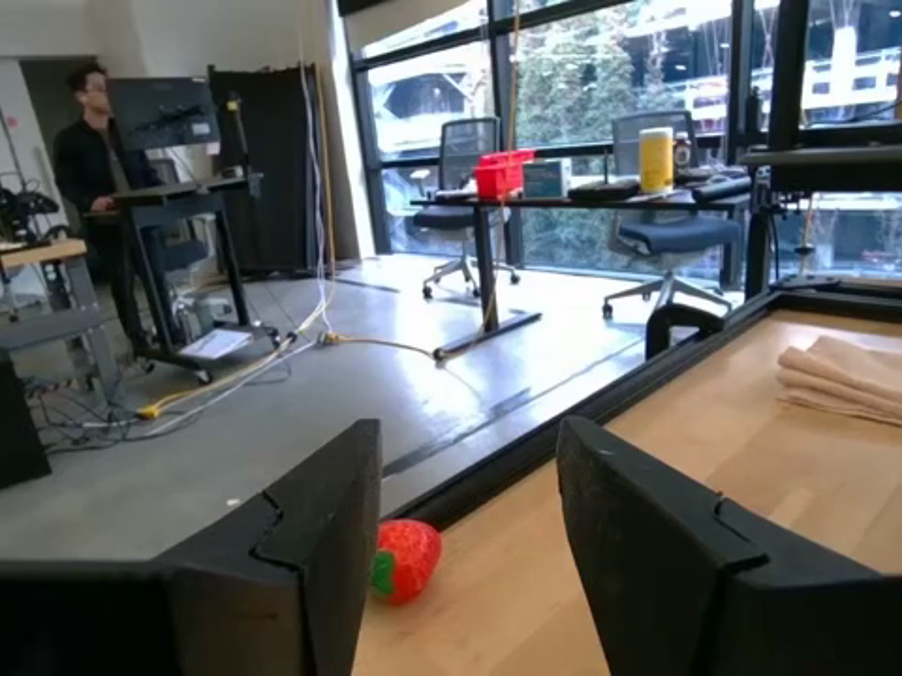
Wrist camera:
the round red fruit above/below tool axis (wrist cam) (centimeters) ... 16.6 down
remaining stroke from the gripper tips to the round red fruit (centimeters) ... 17.2
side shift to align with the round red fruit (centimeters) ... 1.9 to the left
